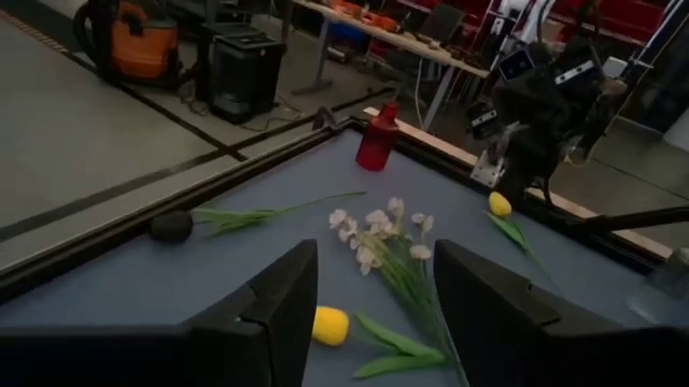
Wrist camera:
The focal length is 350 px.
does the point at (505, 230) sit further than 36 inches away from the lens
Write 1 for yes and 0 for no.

0

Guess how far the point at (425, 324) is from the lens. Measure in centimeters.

39.4 centimeters or so.

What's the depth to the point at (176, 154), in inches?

I'd say 77.7 inches.

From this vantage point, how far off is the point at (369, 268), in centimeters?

It's roughly 44.1 centimeters from the lens.

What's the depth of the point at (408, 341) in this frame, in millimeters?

352 millimeters from the camera.

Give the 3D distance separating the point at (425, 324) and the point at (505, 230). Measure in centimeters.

roughly 29.1 centimeters

